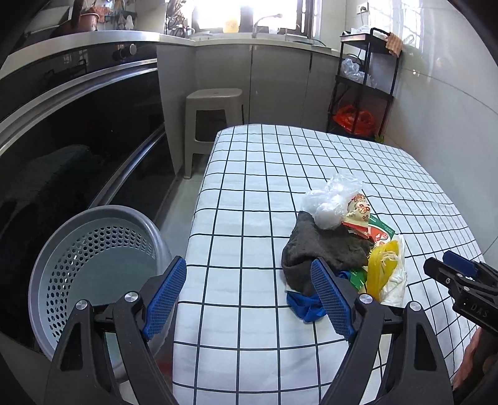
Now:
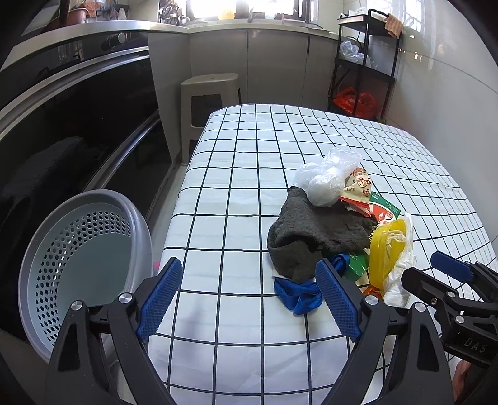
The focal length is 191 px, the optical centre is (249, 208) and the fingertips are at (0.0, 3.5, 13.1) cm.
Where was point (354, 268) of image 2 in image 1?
[354, 283]
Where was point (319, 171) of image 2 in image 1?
[325, 199]
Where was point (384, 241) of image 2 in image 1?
[380, 260]
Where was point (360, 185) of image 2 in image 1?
[360, 211]
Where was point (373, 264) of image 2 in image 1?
[370, 279]
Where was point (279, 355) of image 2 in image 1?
[292, 357]
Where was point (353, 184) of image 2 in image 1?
[354, 210]
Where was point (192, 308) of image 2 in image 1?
[215, 319]
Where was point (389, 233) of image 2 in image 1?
[384, 254]
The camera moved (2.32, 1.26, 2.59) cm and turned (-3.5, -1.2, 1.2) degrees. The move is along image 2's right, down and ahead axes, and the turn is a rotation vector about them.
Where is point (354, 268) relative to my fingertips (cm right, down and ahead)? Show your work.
Same point in image 1: (354, 283)
Lens distortion: too large to triangulate
Depth by eye: about 15.0 cm
Right of the camera: about 9.7 cm
Down from the camera: about 5.5 cm
Offset = (right, down, depth) - fingertips = (9.7, 5.5, 15.0) - (0.0, 3.5, 13.1) = (9.7, 2.0, 1.9) cm
Would the fingertips close on that exact spot? no
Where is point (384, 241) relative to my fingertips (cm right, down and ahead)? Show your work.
Same point in image 1: (380, 260)
Lens distortion: too large to triangulate
Depth by eye: about 12.9 cm
Right of the camera: about 11.4 cm
Down from the camera: about 2.8 cm
Offset = (right, down, depth) - fingertips = (11.4, 2.8, 12.9) - (0.0, 3.5, 13.1) = (11.4, -0.7, -0.2) cm
Would the fingertips close on that exact spot? no
